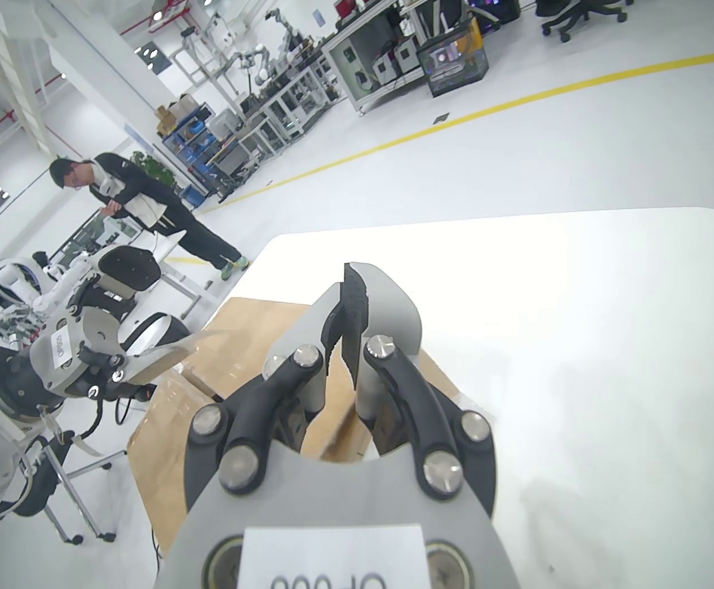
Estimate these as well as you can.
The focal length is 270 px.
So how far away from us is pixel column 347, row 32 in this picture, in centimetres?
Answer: 260.5 centimetres
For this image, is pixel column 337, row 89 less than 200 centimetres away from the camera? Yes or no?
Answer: no
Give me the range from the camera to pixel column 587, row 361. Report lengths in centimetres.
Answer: 25.8 centimetres
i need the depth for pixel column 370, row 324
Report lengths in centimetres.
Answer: 9.6 centimetres
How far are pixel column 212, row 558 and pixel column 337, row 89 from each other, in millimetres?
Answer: 6038 millimetres
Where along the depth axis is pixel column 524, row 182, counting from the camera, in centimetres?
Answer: 126.3 centimetres
